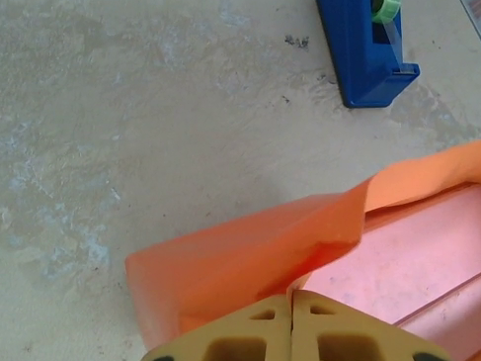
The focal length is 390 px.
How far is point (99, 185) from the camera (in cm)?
29.0
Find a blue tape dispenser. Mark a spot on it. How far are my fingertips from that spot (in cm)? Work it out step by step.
Where the fingertips would meet: at (291, 309), depth ≈ 9.4 cm
Blue tape dispenser: at (360, 29), depth ≈ 38.6 cm
Ahead = object depth - fingertip depth = 38.6 - 9.4 = 29.2 cm
Right of the fingertips ≈ 7.1 cm
Down from the fingertips ≈ -17.4 cm
Straight-line distance = sqrt(ahead^2 + right^2 + down^2) = sqrt(29.2^2 + 7.1^2 + (-17.4)^2) = 34.7 cm
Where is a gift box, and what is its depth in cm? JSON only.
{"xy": [411, 250], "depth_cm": 14.8}
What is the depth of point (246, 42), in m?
0.386
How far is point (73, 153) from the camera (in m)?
0.288
